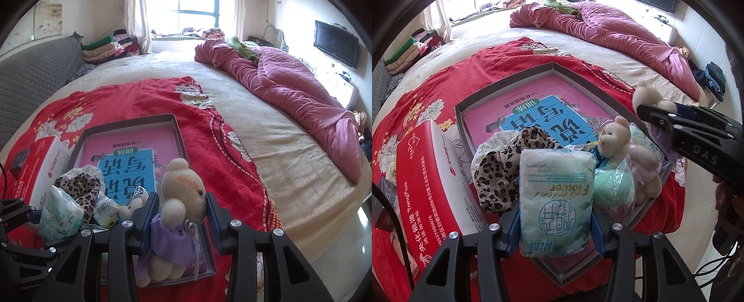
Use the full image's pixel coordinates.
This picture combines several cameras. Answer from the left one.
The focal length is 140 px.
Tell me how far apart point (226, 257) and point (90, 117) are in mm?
509

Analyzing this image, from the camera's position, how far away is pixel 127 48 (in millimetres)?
1583

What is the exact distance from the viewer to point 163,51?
2.128m

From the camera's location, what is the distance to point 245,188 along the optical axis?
209mm

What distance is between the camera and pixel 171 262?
0.084 m

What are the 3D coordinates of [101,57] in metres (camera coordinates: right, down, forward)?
(-1.033, -1.281, 1.254)

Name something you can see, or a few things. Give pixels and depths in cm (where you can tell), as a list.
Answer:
- pink quilt [291, 88]
- dark small box [20, 162]
- red flowered blanket [130, 100]: 43.3 cm
- tissue pack [60, 214]
- purple dress [170, 241]: 8.7 cm

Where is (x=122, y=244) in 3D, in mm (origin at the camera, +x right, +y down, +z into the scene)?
(-32, 44, 60)

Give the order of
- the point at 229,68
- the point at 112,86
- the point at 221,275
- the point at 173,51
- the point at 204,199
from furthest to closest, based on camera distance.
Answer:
1. the point at 173,51
2. the point at 229,68
3. the point at 112,86
4. the point at 221,275
5. the point at 204,199

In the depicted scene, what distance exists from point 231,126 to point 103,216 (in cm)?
32.2

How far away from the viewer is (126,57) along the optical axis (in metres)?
1.430

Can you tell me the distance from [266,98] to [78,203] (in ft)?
2.036

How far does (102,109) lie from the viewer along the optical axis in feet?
1.353

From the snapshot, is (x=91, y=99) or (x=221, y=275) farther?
(x=91, y=99)

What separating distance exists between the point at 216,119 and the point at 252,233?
0.305 m

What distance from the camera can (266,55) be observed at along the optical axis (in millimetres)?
574

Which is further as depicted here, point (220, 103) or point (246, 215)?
point (220, 103)

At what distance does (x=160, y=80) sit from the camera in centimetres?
54.7
